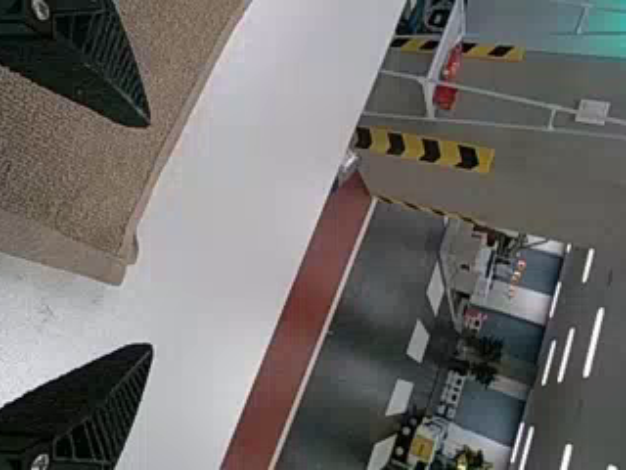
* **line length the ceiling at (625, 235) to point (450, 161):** 3.3 feet
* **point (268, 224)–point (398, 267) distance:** 13.4 feet
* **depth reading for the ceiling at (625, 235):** 7.1 feet
